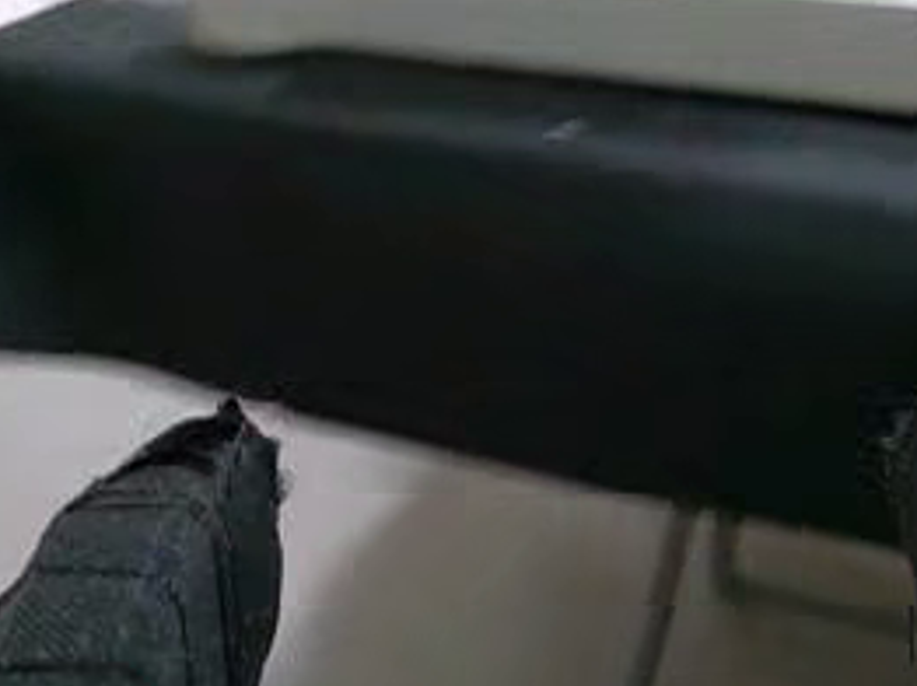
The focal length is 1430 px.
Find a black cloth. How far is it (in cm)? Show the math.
Pixel: (617, 288)
Edges: (687, 502), (756, 105)
Size in the image = √((756 − 687)² + (502 − 105)²) = 403 px
Real size ≈ 12.4 cm
Depth = focal length × real size / size in the image = 1430 × 12.4 / 403 = 44.0 cm
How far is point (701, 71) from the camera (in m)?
0.46
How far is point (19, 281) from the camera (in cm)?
51.0
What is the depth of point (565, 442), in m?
0.43
